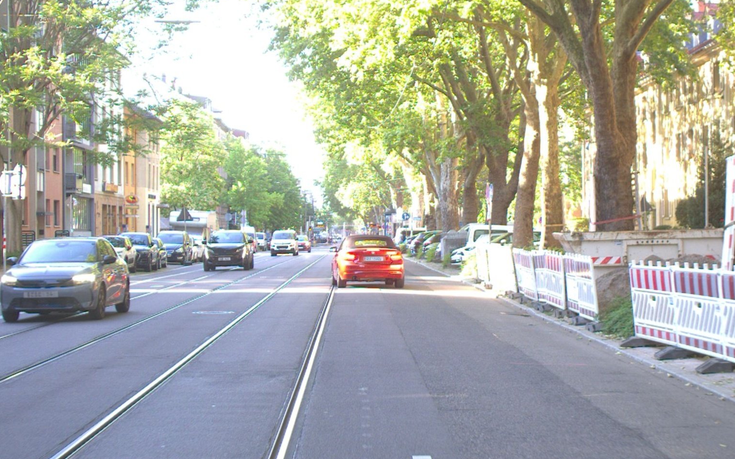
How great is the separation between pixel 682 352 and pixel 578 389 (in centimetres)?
383

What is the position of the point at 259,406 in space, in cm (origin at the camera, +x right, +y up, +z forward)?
(-94, -153, 1439)

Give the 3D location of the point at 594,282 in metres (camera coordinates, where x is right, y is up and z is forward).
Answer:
(3.70, -0.87, 26.90)

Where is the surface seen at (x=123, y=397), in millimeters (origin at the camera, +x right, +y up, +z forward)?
(-2238, -1523, 15107)

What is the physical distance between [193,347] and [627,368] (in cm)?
582

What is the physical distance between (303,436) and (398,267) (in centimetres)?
3074

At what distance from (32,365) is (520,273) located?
21859 millimetres

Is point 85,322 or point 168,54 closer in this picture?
point 85,322

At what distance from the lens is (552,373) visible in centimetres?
1808

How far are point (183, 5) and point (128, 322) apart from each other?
38.5 metres

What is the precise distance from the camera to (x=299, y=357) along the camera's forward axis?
1985 centimetres

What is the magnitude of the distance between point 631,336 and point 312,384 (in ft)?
26.9

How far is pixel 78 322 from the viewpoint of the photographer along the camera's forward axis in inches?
1079

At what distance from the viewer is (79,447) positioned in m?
11.7

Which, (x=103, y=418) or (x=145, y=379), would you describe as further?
(x=145, y=379)

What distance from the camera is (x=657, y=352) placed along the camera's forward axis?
69.0 ft

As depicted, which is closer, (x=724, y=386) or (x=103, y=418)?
(x=103, y=418)

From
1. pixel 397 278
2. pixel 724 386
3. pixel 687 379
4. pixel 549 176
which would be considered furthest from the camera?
pixel 549 176

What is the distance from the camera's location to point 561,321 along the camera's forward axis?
96.0 feet

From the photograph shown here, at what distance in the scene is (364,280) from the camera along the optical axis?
143 feet

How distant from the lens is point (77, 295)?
2772cm

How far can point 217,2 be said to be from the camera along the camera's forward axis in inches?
2486

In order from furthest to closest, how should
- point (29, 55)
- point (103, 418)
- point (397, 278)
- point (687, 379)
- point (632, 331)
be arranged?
point (29, 55) → point (397, 278) → point (632, 331) → point (687, 379) → point (103, 418)
